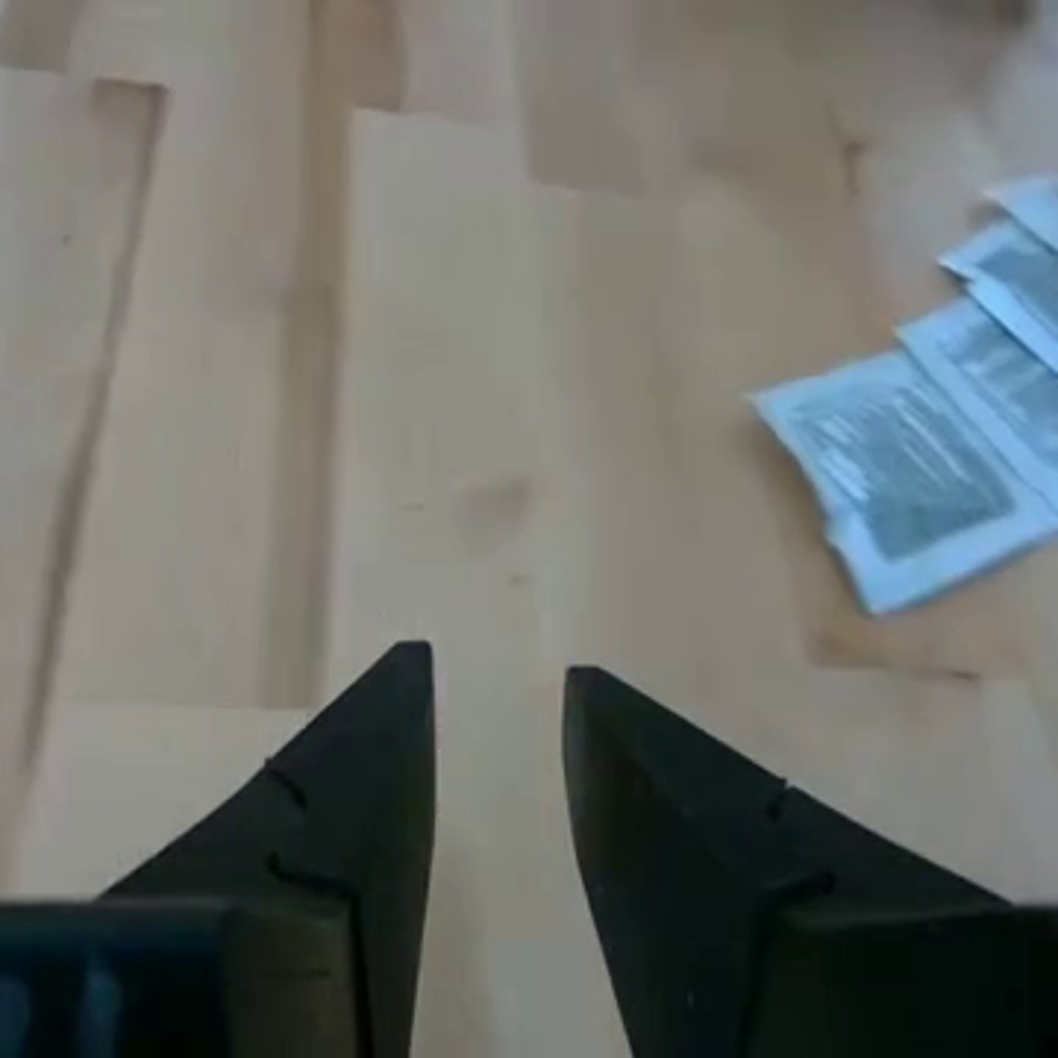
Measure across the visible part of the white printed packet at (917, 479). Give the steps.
Physical size ≈ 5.2 cm
Endpoints: (856, 365), (970, 577)
Apparent size = √((970 − 856)² + (577 − 365)²) = 241 px
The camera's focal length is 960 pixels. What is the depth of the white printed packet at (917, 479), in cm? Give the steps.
Depth = focal length × physical size ÷ apparent size = 960 × 5.2 ÷ 241 = 20.7 cm
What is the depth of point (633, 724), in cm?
8.8
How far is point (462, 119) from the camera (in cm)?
23.4
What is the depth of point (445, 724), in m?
0.155
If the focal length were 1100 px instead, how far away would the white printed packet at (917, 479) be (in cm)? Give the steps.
Depth = focal length × physical size ÷ apparent size = 1100 × 5.2 ÷ 241 = 23.7 cm
